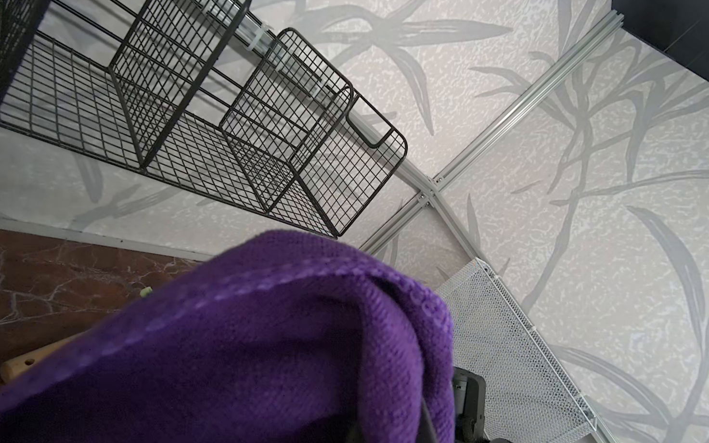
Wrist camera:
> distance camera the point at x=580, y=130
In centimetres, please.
69.5cm
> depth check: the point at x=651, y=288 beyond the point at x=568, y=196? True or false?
false
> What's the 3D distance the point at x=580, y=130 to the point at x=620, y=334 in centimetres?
42.2cm
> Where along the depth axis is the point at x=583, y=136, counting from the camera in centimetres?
68.7cm
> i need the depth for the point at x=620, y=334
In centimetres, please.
57.2cm
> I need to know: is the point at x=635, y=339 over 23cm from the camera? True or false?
true
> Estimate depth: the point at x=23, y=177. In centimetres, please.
46.5cm
